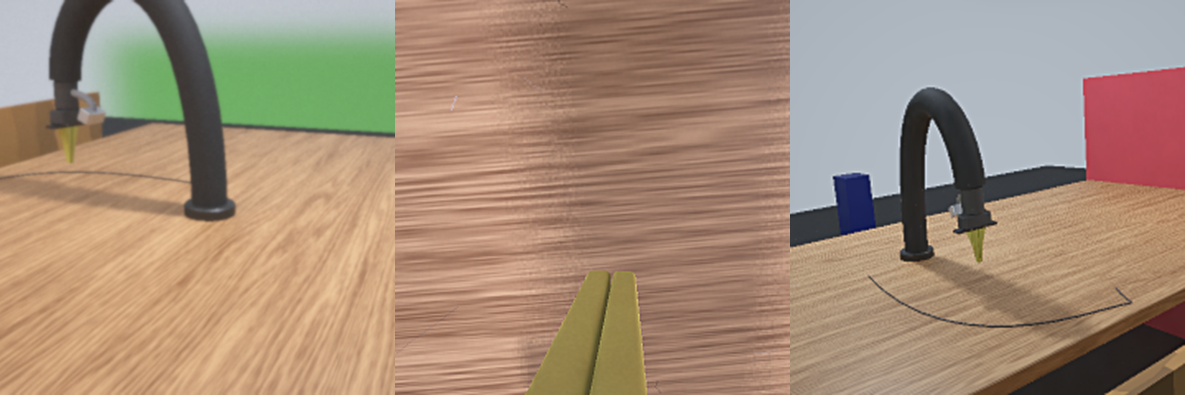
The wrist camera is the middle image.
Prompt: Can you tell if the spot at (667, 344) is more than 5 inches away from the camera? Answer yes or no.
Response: yes

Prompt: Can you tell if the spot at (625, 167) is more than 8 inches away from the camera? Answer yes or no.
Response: no

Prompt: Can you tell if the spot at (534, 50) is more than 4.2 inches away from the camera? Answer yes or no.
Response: yes

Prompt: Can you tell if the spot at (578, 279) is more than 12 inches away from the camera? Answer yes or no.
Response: no

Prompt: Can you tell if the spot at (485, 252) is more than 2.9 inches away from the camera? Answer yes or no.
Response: yes

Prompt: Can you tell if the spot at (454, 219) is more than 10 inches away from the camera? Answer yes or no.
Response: no

